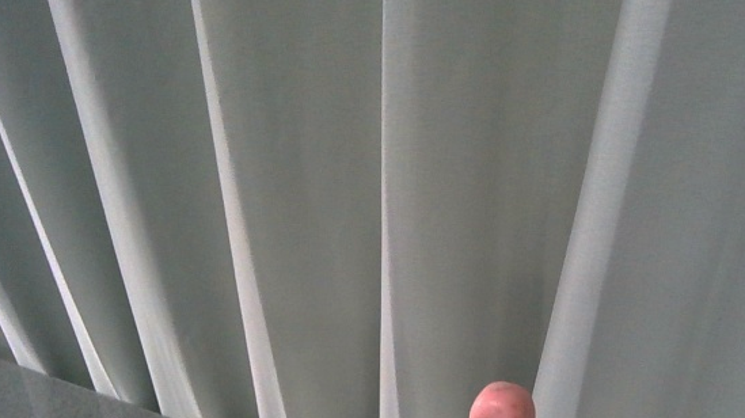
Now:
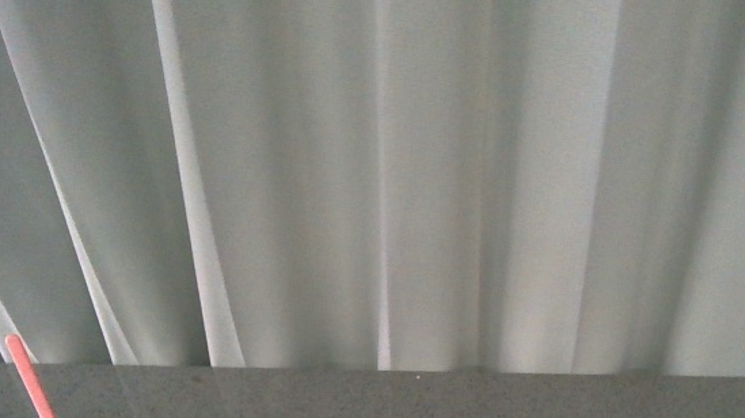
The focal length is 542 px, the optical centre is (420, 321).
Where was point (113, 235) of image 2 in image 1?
[433, 364]
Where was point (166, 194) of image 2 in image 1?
[507, 317]
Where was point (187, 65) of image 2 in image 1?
[629, 168]
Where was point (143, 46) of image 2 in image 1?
[540, 129]
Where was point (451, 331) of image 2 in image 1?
out of view
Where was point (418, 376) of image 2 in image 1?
out of view
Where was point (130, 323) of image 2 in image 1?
out of view
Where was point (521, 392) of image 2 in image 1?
out of view
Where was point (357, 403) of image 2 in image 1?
out of view
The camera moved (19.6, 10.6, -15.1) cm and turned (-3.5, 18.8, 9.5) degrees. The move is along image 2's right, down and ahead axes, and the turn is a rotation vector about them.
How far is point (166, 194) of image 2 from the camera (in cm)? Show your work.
Match in image 1: (507, 317)
Lens distortion: small
Corrected for the turn = (507, 317) rotated by (3.5, -18.8, -9.5) degrees = (324, 284)
Disparity in x = 324 - 166 = 158 px
Pixels from centre = 324 - 420 = -96 px
Depth = (focal length * move right - pixels from centre * move ahead) / disparity = (542 * 19.6 - (-96) * (-15.1)) / 158 = (10623.2 - 1449.6) / 158 = 9173.6 / 158 = 58.1 cm
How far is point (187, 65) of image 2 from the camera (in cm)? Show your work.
Match in image 1: (629, 168)
Lens distortion: small
Corrected for the turn = (629, 168) rotated by (3.5, -18.8, -9.5) degrees = (415, 125)
Disparity in x = 415 - 187 = 228 px
Pixels from centre = 415 - 420 = -5 px
Depth = (focal length * move right - pixels from centre * move ahead) / disparity = (542 * 19.6 - (-5) * (-15.1)) / 228 = (10623.2 - 75.5) / 228 = 10547.7 / 228 = 46.3 cm
